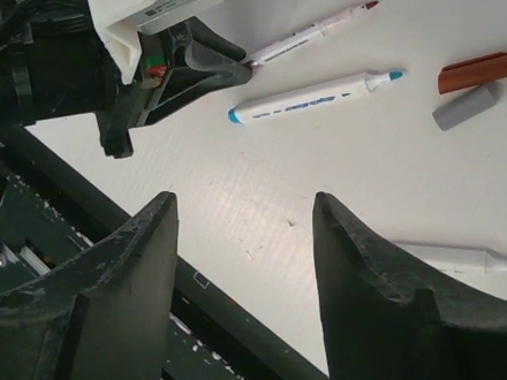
### Forward distance along the gripper's pointing direction, fingertips to the white pen at pixel column 316, row 31?
A. 8.3 cm
B. 16.3 cm
B

### Which side would I find the white pen at pixel column 316, row 31 on relative to my fingers, left or right?
A. left
B. right
B

